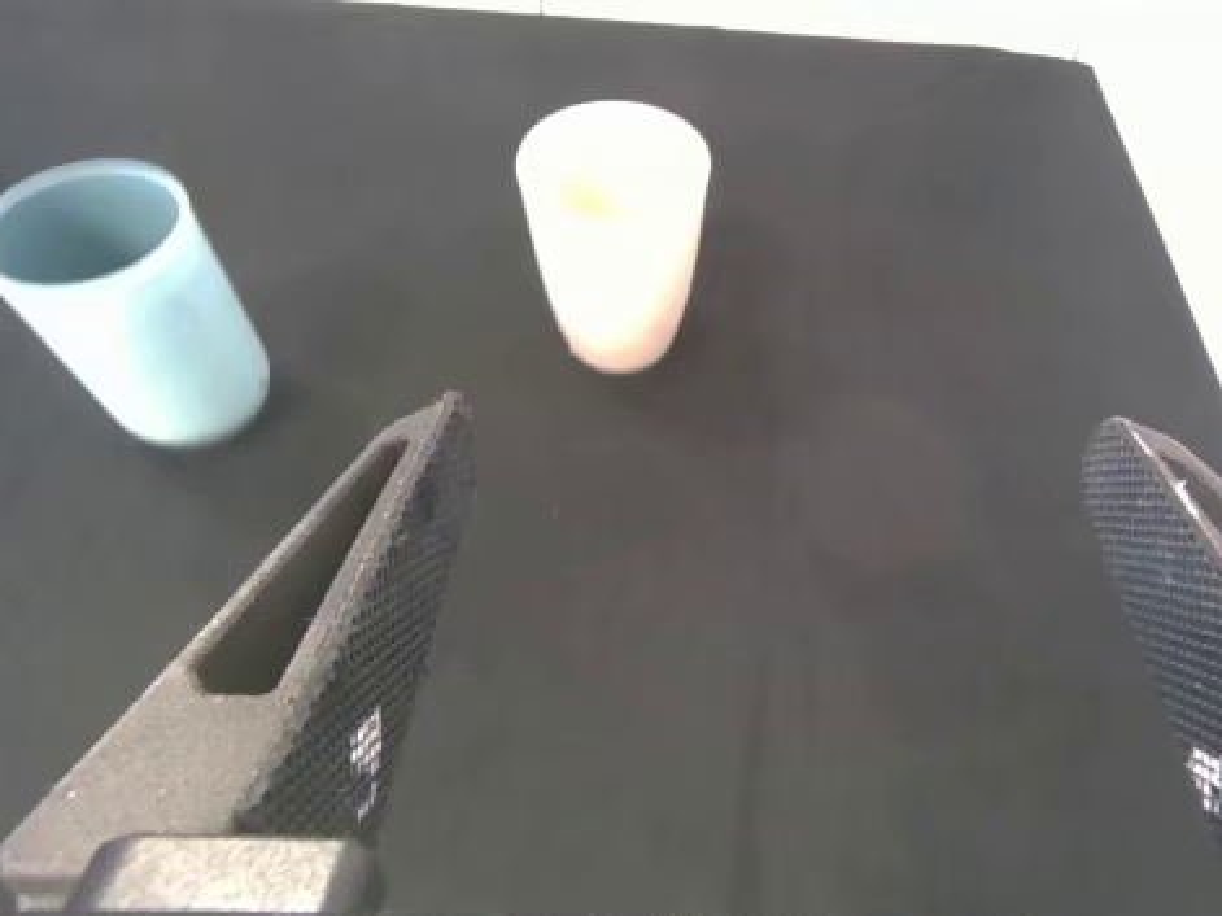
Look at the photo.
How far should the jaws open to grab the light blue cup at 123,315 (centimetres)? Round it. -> 7 cm.
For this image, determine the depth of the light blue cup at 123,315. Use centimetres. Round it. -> 30 cm.
